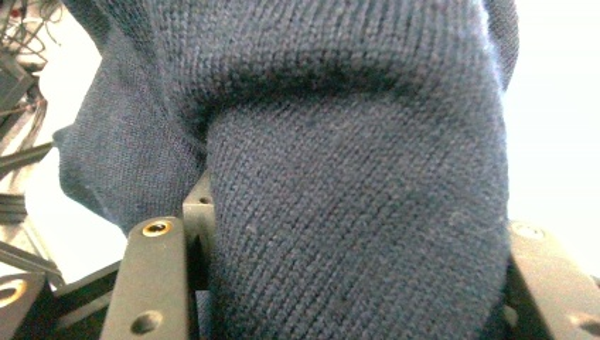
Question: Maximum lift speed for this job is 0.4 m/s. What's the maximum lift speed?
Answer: 0.4 m/s

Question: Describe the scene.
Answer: A dark blue-grey ribbed knit fabric fills most of the view, bunched up between the gripper's dark jaws. Behind it is a bright white surface, with cables and dark equipment at the upper left.

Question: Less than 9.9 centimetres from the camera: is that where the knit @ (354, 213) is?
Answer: Yep

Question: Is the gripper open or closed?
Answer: Partly open, around fabric

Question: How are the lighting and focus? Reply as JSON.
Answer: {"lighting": "bright, with an overexposed background", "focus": "slightly soft"}

